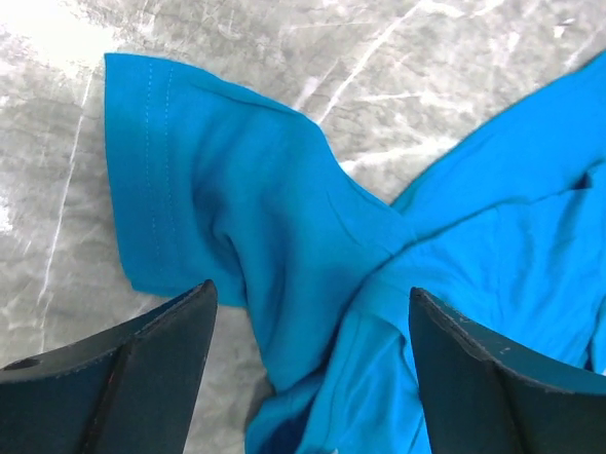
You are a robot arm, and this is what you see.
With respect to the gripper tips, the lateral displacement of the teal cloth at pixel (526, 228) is 5.9 inches to the right.
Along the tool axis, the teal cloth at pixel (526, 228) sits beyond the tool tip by 4.7 inches.
